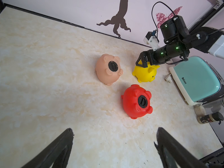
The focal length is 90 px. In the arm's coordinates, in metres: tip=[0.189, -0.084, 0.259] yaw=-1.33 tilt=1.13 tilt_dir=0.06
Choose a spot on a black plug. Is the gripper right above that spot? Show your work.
Black plug: at (113, 66)
Where the gripper would land: (84, 146)
Gap right in the image ≈ 0.057 m
Gap up in the image ≈ 0.244 m
Image right, in the arm's axes = (cos(yaw), sin(yaw)) = (cos(-1.33), sin(-1.33)) = (0.238, -0.971)
Image up, in the arm's axes = (-sin(yaw), cos(yaw)) = (0.971, 0.238)
Move = gap right × image right + gap up × image up = 0.057 × (0.238, -0.971) + 0.244 × (0.971, 0.238) = (0.250, 0.003) m
Goal = tip + move = (0.189, -0.084) + (0.250, 0.003) = (0.439, -0.081) m
Distance to move = √(0.250² + 0.003²) = 0.250 m
Lined up (within 0.02 m)? 0.250 ≥ 0.02, so no
